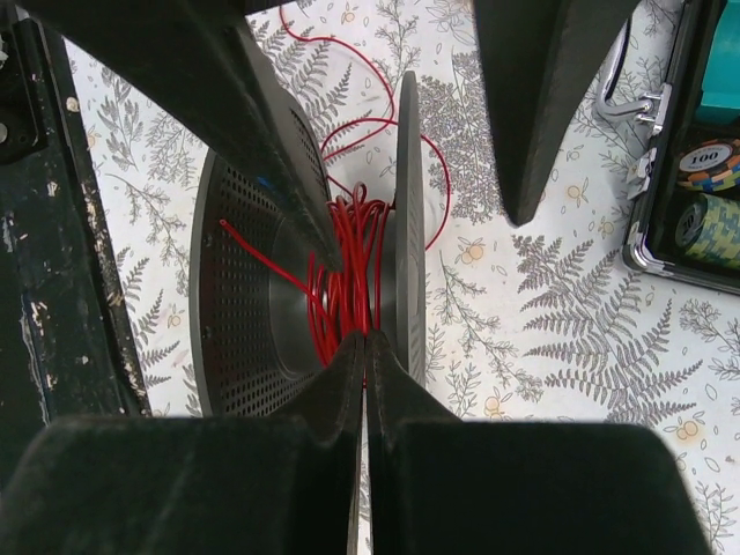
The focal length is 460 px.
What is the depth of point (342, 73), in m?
0.352
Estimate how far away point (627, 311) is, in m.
0.303
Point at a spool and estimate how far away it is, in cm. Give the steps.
Location: (708, 230)
Opposite edges: (707, 194), (707, 263)
Span in pixels = 263 - 194 = 69 px
Real span ~ 4.0 cm
Depth = focal length * real span / span in pixels = 460 * 4.0 / 69 = 26.7 cm
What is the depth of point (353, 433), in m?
0.072
